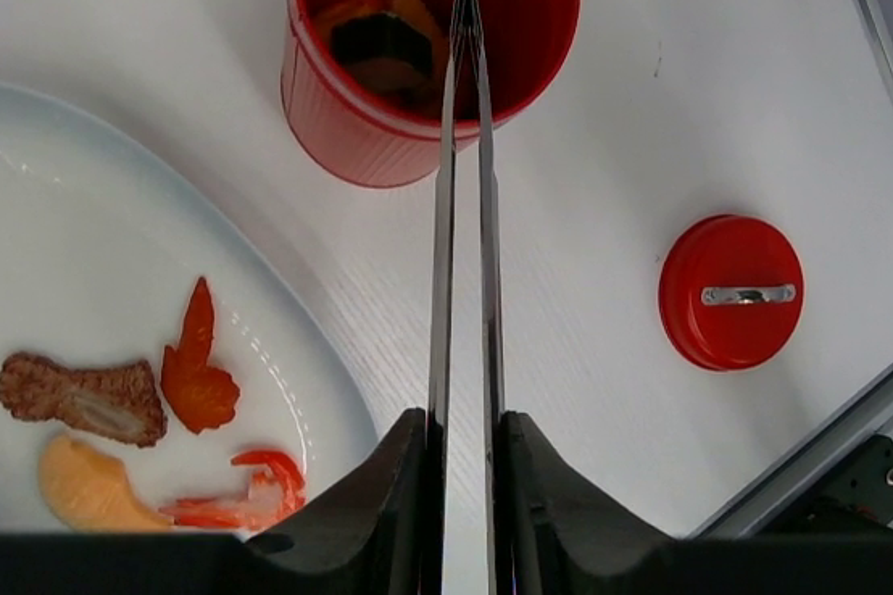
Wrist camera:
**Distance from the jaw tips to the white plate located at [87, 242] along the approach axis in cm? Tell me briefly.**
I'd say 16.0 centimeters.

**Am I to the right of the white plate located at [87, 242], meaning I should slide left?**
yes

